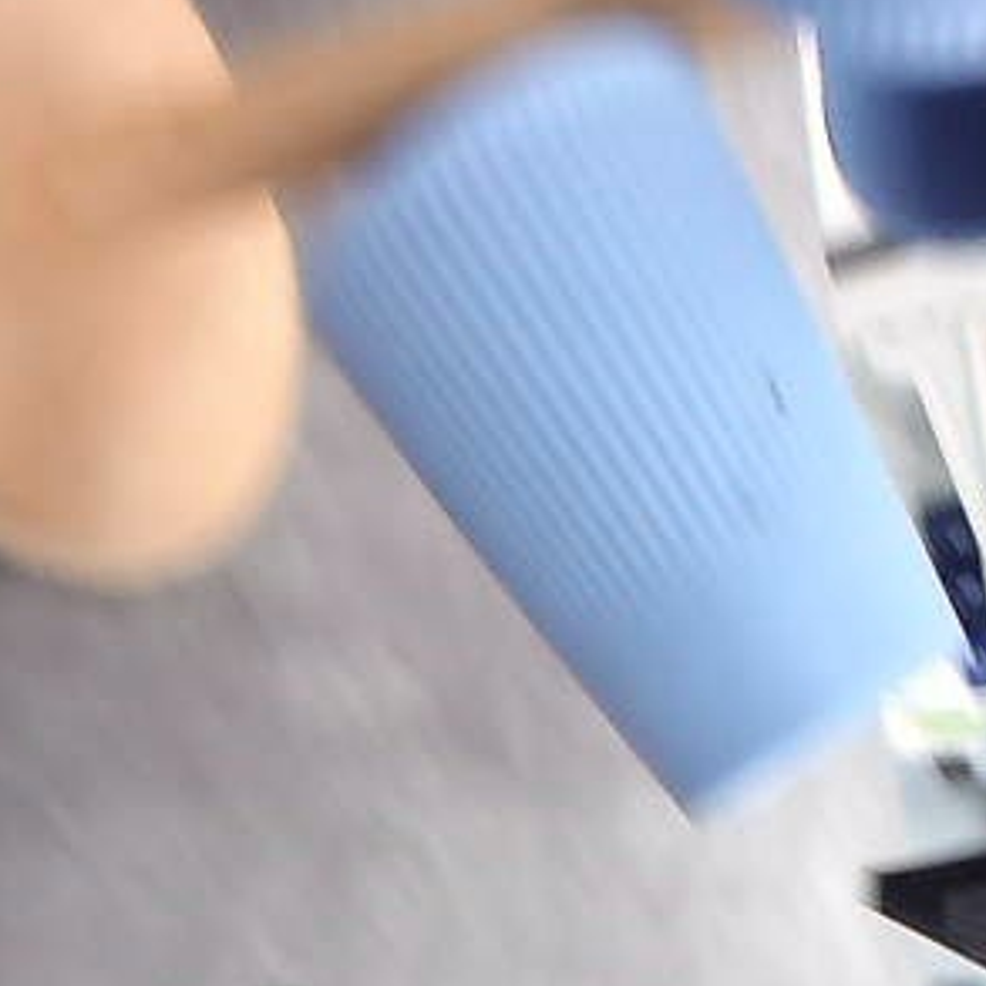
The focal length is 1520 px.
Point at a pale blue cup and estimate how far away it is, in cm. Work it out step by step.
Pixel: (550, 284)
Opposite edges: (447, 98), (824, 739)
Size in pixels = sqrt((824 - 447)^2 + (739 - 98)^2) = 744 px
Actual size ≈ 11.5 cm
Depth = focal length * actual size / size in pixels = 1520 * 11.5 / 744 = 23.5 cm
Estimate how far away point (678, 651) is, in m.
0.248
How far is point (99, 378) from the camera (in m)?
0.314
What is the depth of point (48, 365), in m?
0.301
